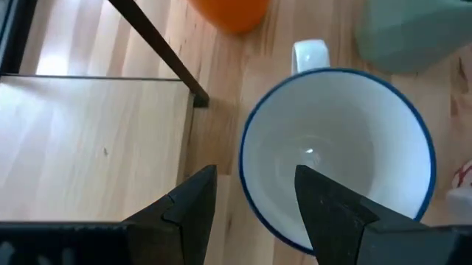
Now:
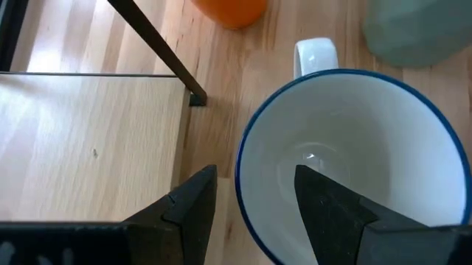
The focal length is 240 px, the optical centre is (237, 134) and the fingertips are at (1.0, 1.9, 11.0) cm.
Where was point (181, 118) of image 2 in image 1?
[186, 119]
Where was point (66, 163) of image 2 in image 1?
[78, 162]
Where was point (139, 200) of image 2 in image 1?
[148, 197]
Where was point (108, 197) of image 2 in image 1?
[118, 195]
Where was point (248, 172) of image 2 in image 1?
[251, 164]
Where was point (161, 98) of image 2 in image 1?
[166, 100]
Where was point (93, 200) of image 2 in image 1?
[104, 198]
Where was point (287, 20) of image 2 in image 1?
[284, 28]
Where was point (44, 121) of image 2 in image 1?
[56, 122]
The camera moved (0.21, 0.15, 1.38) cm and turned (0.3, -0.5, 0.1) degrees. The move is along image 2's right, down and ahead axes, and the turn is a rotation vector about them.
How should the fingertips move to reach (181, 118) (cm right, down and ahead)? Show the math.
Same point in image 1: (186, 119)
Lens distortion: small
With the camera's turn undone = (186, 119) rotated by (-0.3, 0.5, -0.1) degrees = (188, 120)
Parallax in x = 188 − 181 = 7 px, too small to triangulate
Depth by eye ≈ 17.6 cm
Right of the camera = (x − centre x) × depth / focal length = (181 − 237) × 17.6 / 240 = -4.1 cm
Down from the camera = (y − centre y) × depth / focal length = (118 − 134) × 17.6 / 240 = -1.2 cm
From the fingertips = (right, down, depth) − fingertips = (-4.1, -1.2, 17.6) − (1.0, 1.9, 11.0) = (-5.1, -3.1, 6.6) cm
If I closed now, would that point be between the fingertips? no
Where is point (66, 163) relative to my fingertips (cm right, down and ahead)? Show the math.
Same point in image 1: (78, 162)
Lens distortion: small
With the camera's turn undone = (78, 162) rotated by (-0.3, 0.5, -0.1) degrees = (81, 163)
Parallax in x = 81 − 66 = 15 px
Pixels from centre = 81 − 237 = -156 px
Depth = (focal length × move right − pixels from centre × move ahead) / parallax = (240 × 0.21 − (-156) × 1.38) / 15 = (50.4 − (-215.28)) / 15 = 265.68 / 15 = 17.7 cm
Right of the camera ≈ -12.8 cm
Down from the camera ≈ 2.2 cm
From the fingertips = (right, down, depth) − fingertips = (-12.8, 2.2, 17.7) − (1.0, 1.9, 11.0) = (-13.8, 0.3, 6.7) cm
If I closed now, would that point be between the fingertips? no
